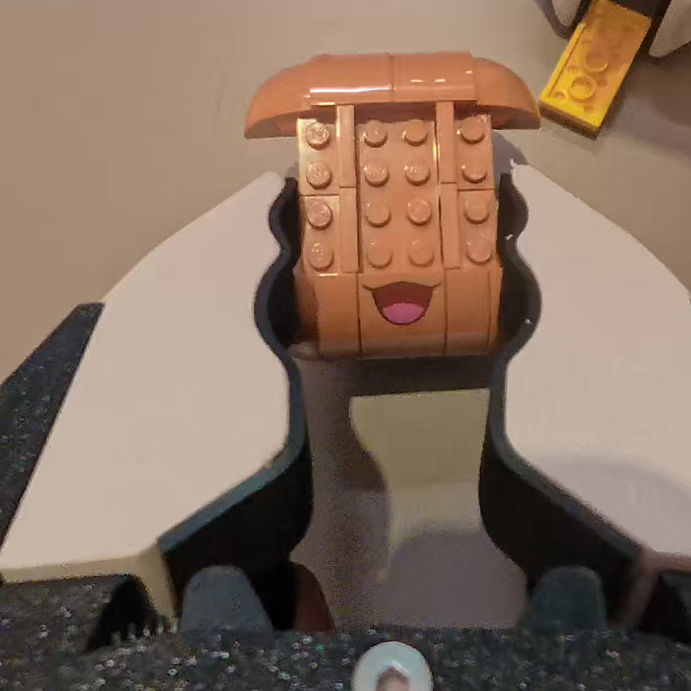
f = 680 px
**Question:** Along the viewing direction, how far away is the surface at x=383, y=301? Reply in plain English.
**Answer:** Measured from the camera, the surface at x=383, y=301 is 4.9 in away.

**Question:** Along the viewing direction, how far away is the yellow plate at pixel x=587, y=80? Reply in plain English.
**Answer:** Measured from the camera, the yellow plate at pixel x=587, y=80 is 6.0 in away.

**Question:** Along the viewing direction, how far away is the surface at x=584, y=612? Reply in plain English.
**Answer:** Measured from the camera, the surface at x=584, y=612 is 2.4 in away.

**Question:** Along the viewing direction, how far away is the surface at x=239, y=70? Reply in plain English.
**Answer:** Measured from the camera, the surface at x=239, y=70 is 6.8 in away.

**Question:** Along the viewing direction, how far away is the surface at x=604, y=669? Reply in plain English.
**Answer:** Measured from the camera, the surface at x=604, y=669 is 2.1 in away.

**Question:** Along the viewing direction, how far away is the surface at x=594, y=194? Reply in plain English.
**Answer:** Measured from the camera, the surface at x=594, y=194 is 6.2 in away.

